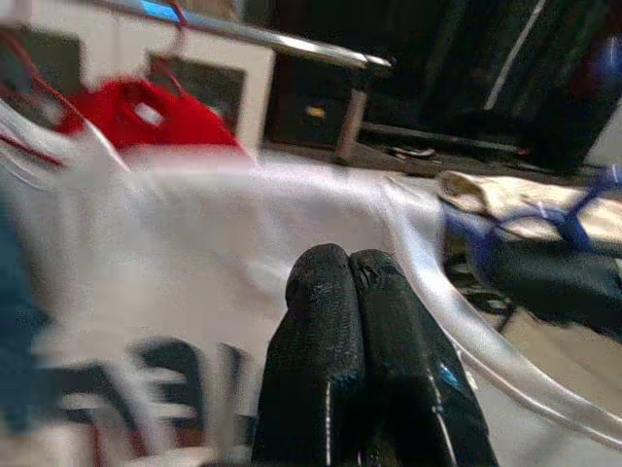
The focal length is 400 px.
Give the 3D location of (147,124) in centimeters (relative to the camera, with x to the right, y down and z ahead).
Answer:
(-21.2, -14.2, 50.1)

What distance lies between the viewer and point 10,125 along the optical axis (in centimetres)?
44.0

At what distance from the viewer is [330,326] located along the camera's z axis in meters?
0.062

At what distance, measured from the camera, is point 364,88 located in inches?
25.90

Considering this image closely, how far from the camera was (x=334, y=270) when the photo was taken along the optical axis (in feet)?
0.253

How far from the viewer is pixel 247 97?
1.000 m

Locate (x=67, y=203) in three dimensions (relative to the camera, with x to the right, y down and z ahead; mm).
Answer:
(-284, -37, 453)

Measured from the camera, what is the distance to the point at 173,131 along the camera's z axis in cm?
49.1

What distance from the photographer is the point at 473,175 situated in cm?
74.3

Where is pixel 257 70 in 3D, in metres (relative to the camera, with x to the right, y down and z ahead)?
(-0.140, -0.411, 0.976)

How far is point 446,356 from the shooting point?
63 mm

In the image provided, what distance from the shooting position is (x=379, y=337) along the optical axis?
0.210 feet

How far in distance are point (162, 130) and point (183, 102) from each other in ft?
0.144

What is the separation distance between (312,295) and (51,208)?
501 millimetres
